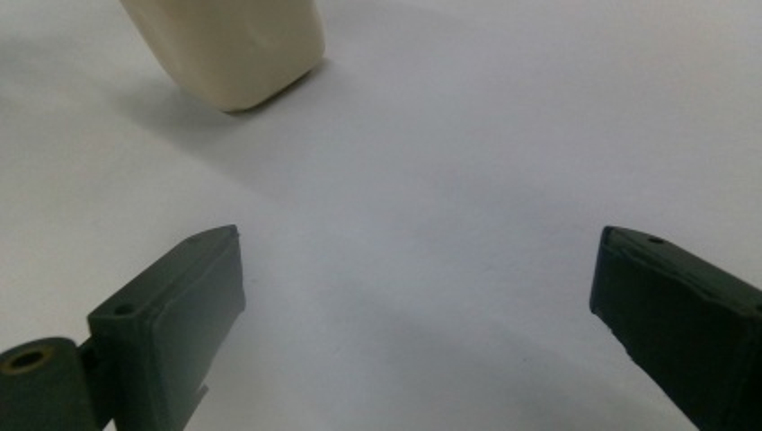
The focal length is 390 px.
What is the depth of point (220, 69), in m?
0.19
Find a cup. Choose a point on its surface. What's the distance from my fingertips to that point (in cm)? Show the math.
Where the fingertips would meet: pixel (411, 237), depth ≈ 11.2 cm
Cup: pixel (234, 47), depth ≈ 18.6 cm
Ahead = object depth − fingertip depth = 18.6 − 11.2 = 7.4 cm
Right of the fingertips ≈ -7.9 cm
Down from the fingertips ≈ -8.7 cm
Straight-line distance = √(ahead² + right² + down²) = √(7.4² + (-7.9)² + (-8.7)²) = 13.9 cm
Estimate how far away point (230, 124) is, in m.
0.21
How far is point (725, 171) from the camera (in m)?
0.16
